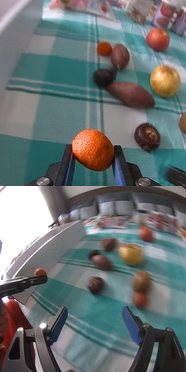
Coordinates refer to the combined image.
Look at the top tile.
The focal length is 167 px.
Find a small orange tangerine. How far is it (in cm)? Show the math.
Location: (93, 153)
Endpoints: (81, 164), (105, 135)
Span in pixels = sqrt((105 - 81)**2 + (164 - 135)**2) = 38 px
Real span ~ 2.6 cm
Distance = focal length * real span / span in pixels = 167 * 2.6 / 38 = 11.4 cm
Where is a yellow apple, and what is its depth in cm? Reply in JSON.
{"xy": [165, 80], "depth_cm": 28.2}
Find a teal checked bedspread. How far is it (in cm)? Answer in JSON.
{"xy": [45, 69], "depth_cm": 28.8}
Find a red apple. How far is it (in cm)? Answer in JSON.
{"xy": [158, 39], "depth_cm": 39.4}
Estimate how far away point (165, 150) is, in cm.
24.5
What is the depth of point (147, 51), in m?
0.406
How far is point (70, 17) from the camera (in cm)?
43.0
